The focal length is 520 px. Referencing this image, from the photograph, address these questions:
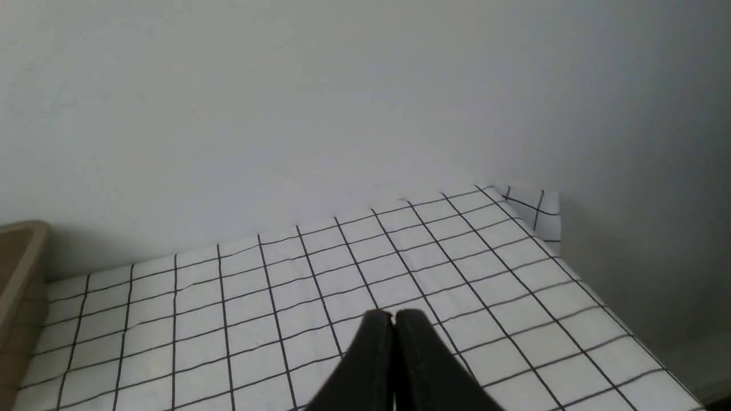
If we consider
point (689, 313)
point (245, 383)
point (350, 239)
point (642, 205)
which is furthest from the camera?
point (689, 313)

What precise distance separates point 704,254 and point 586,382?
62.4 centimetres

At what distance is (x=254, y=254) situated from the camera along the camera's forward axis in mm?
603

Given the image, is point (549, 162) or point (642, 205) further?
point (642, 205)

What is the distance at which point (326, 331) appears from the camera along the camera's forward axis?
486mm

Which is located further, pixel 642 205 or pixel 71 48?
pixel 642 205

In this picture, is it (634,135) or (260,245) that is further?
(634,135)

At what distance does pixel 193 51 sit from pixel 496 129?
36.3 cm

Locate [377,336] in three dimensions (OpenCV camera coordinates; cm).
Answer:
(0.0, 2.4, 10.0)

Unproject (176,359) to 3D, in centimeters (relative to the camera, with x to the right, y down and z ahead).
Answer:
(-18.4, 13.3, 47.7)

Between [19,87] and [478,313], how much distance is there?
47.9 cm

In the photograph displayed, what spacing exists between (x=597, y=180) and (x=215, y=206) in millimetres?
521

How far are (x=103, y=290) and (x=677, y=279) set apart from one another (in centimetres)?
88.8

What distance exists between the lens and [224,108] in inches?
21.55

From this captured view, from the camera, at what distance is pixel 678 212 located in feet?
2.68

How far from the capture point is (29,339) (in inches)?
19.50

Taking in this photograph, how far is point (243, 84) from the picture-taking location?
1.771ft

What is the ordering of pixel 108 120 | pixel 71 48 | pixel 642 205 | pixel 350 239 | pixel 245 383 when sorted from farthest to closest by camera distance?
1. pixel 642 205
2. pixel 350 239
3. pixel 108 120
4. pixel 71 48
5. pixel 245 383

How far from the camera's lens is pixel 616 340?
44.2 cm

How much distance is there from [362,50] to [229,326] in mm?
316

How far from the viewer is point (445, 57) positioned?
1.917ft

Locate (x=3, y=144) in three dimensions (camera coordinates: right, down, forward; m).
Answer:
(-0.366, -0.069, 0.508)

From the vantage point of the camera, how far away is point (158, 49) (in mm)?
502
